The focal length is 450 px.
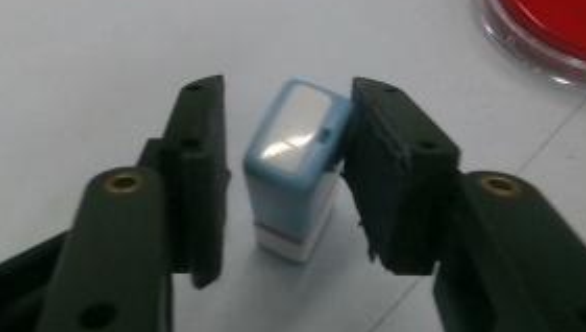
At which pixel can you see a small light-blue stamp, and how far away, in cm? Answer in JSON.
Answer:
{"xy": [288, 168], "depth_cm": 8.2}

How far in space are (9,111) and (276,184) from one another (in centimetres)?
11.8

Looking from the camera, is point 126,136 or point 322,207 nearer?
point 322,207

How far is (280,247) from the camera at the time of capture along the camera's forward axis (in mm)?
118

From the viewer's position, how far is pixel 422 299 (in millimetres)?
129

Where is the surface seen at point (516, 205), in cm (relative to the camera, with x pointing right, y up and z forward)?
(3.3, -0.6, 7.0)

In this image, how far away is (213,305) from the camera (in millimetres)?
125

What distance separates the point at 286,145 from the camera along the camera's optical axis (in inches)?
3.28

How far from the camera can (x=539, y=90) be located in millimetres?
162

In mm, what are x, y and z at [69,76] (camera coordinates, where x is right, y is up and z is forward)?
(-81, 32, 156)

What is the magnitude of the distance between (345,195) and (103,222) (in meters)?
0.09

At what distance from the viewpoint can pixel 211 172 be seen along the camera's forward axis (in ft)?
0.25

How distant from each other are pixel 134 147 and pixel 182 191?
0.08 m

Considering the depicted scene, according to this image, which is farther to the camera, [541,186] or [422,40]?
[422,40]

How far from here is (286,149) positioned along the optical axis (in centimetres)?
8.3

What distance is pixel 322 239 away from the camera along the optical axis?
0.443 ft

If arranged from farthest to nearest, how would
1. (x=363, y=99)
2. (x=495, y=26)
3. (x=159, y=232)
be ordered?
(x=495, y=26) > (x=363, y=99) > (x=159, y=232)

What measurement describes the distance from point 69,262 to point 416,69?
139 millimetres
